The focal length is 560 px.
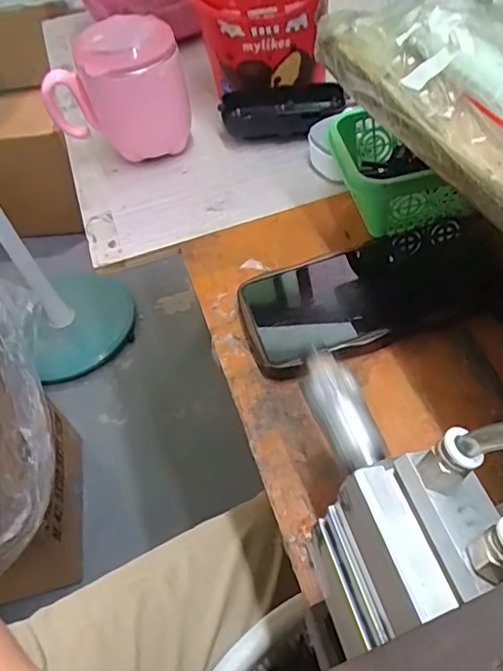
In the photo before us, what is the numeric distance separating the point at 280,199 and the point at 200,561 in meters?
0.290

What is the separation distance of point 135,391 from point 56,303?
29.7cm

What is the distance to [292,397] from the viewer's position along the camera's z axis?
0.321 meters

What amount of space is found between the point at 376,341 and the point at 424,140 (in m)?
0.123

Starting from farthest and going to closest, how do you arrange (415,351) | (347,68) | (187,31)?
(187,31) → (415,351) → (347,68)

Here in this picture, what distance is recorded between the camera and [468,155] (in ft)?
0.722

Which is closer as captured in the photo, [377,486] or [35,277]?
[377,486]

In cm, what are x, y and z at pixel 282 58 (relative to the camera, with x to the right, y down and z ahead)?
(2.7, -23.5, 47.6)

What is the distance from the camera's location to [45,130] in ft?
4.451

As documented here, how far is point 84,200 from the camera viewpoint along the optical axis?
46.6cm

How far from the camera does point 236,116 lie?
50.6 cm

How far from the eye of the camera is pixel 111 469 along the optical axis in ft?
3.985

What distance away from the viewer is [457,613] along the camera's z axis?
0.147 m

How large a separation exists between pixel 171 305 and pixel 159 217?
0.941 m

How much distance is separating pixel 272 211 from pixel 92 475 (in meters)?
0.943

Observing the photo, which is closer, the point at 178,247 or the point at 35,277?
the point at 178,247

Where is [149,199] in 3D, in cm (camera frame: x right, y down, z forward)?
(-8.2, -11.1, 47.1)

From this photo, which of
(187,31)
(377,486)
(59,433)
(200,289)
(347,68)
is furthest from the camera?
(59,433)

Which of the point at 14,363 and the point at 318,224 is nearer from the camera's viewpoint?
the point at 318,224

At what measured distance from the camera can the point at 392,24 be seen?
285mm

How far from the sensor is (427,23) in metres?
0.265

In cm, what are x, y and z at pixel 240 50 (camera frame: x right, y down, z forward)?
(-0.8, -23.8, 47.2)

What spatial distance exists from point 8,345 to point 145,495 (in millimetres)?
492
